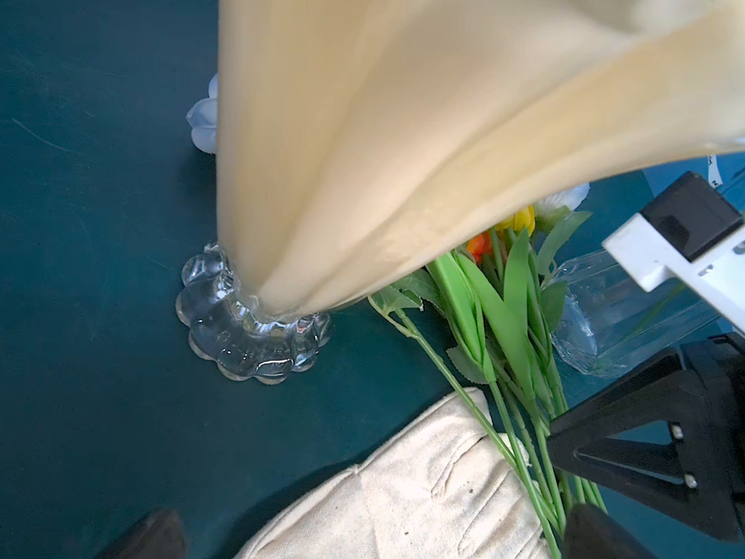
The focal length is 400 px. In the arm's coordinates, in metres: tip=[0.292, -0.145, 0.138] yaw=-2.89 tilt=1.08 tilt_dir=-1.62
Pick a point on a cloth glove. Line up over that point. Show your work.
Cloth glove: at (417, 531)
Spot straight below the gripper: (249, 520)
Offset right in the image ≈ 0.094 m
Offset up in the image ≈ -0.005 m
Image right, in the arm's axes = (cos(yaw), sin(yaw)) = (cos(-2.89), sin(-2.89)) = (-0.969, -0.249)
Image up, in the arm's axes = (-sin(yaw), cos(yaw)) = (0.249, -0.969)
Move = offset right × image right + offset up × image up = 0.094 × (-0.969, -0.249) + (-0.005) × (0.249, -0.969) = (-0.092, -0.019) m
Target = tip + move = (0.292, -0.145) + (-0.092, -0.019) = (0.200, -0.164) m
Length of the move = √((-0.092)² + (-0.019)²) = 0.094 m
Lined up to begin with (within 0.02 m)? 0.094 ≥ 0.02, so no
